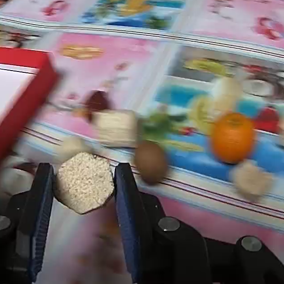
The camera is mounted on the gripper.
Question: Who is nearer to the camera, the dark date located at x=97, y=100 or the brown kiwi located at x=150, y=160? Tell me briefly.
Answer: The brown kiwi, it seems.

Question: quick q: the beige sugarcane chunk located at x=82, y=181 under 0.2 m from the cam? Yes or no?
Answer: yes

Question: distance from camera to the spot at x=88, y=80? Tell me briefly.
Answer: 0.241 m.

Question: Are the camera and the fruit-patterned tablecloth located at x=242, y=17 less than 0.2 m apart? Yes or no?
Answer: no

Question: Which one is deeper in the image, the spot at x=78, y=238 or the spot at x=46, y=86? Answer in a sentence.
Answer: The farther one is the spot at x=46, y=86.

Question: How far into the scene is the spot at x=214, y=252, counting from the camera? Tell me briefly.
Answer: Approximately 0.081 m.

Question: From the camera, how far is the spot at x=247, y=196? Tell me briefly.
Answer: Depth: 0.152 m.

